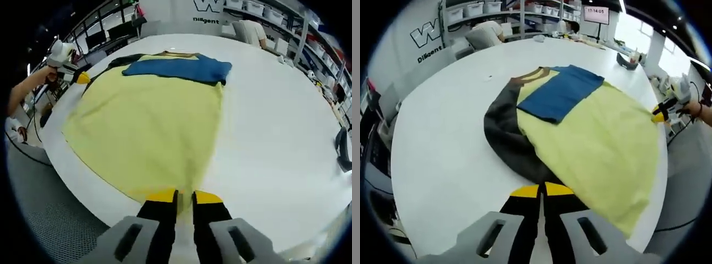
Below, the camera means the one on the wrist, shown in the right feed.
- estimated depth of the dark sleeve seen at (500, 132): 159 millimetres
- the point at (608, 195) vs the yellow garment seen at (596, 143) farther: The yellow garment seen at (596, 143)
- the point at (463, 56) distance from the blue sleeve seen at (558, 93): 1992 millimetres
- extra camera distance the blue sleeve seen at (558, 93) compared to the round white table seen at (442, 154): 95 millimetres
